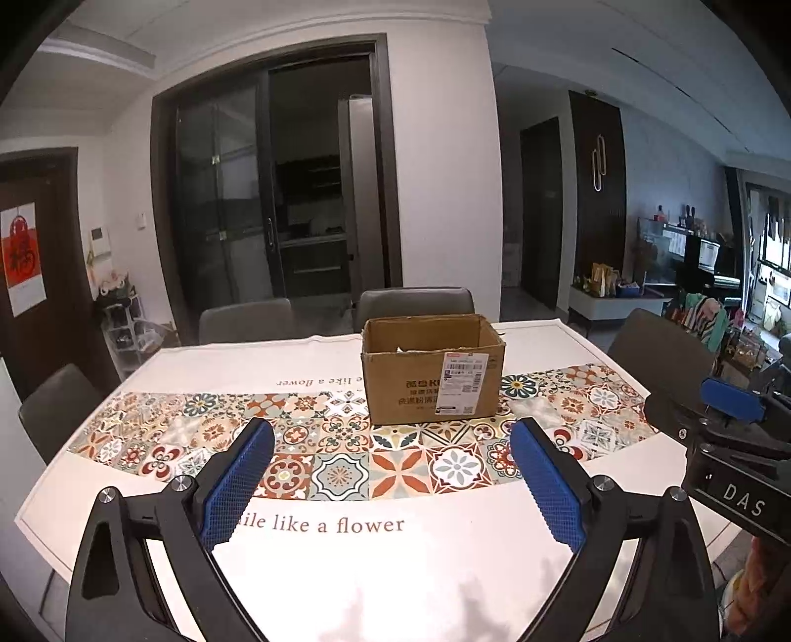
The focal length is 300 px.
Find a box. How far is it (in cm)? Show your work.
Position in the image: (433, 368)
Edge pixels: (363, 372), (503, 364)
Span in the image = sqrt((503 - 363)**2 + (372 - 364)**2) = 140 px
True span ~ 22.8 cm
Distance from the camera = focal length * true span / span in the image = 300 * 22.8 / 140 = 48.9 cm
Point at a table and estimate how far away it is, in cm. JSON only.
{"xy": [346, 568], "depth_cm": 28.1}
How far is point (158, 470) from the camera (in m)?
0.398
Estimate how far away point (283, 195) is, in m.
3.314
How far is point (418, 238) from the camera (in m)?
1.570
